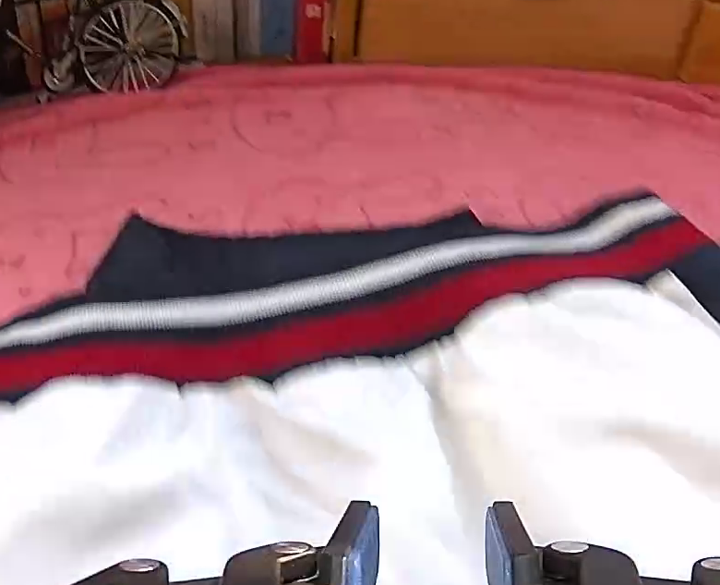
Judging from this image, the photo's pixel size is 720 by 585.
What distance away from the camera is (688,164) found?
0.382m

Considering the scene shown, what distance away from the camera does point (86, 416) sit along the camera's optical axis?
0.184m

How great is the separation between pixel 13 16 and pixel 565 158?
1.125 feet

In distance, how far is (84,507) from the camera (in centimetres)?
15.9

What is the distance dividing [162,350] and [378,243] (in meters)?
0.095

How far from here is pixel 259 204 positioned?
0.323 metres

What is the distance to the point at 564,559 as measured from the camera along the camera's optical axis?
0.311 feet

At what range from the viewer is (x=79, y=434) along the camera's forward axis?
178 mm

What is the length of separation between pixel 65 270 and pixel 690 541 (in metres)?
0.262

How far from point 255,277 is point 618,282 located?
0.427 feet

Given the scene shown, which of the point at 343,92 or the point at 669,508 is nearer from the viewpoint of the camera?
the point at 669,508

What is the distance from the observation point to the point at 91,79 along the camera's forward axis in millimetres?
383

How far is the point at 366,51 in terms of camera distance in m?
0.417

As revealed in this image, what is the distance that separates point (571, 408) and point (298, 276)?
0.362ft

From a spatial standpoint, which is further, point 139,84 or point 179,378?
point 139,84

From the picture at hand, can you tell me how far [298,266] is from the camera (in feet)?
0.843

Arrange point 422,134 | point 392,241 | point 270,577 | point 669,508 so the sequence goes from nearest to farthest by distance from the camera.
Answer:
point 270,577, point 669,508, point 392,241, point 422,134

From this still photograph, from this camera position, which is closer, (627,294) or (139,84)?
(627,294)

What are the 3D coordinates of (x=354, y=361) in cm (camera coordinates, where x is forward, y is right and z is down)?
(22.0, -0.2, 2.2)

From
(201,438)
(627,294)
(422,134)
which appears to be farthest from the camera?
(422,134)

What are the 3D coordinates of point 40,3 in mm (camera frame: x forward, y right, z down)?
(366, -199, -179)

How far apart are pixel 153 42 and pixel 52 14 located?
0.070 meters

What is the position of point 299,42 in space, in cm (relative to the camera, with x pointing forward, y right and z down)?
(41.6, -4.1, -15.8)
